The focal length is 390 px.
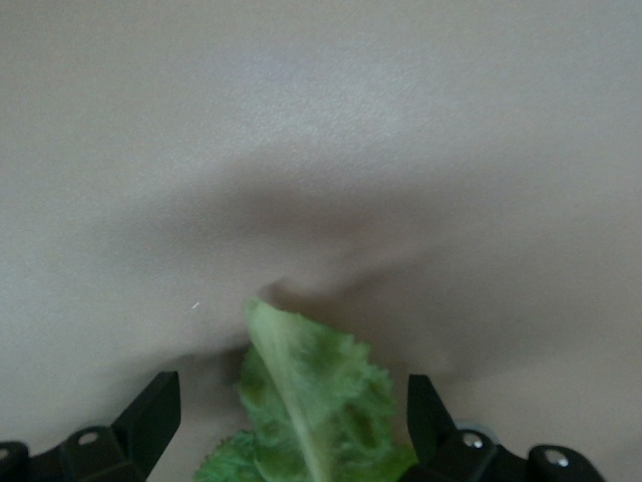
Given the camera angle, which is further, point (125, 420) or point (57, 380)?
point (57, 380)

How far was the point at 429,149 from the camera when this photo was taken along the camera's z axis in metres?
0.151

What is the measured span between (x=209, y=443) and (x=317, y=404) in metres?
0.059

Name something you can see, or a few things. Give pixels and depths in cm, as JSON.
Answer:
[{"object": "leaf", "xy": [311, 403], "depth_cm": 14.7}]

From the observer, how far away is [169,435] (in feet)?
0.457

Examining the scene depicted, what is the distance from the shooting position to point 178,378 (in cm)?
15.0

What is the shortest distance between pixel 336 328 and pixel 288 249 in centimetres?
3.9

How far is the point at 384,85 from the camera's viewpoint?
0.148 metres

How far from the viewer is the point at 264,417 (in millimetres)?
156

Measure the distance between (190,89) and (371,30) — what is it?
0.237 feet

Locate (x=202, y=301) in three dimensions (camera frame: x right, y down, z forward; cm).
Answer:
(-5.0, 2.4, 15.9)

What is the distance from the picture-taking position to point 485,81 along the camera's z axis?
148mm

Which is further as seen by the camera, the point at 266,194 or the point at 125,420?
the point at 266,194

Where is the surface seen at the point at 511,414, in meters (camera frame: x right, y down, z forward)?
(0.082, 0.075, 0.168)

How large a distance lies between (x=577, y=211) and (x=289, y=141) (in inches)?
4.68

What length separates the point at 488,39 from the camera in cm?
14.6

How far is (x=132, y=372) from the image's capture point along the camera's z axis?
16.3cm
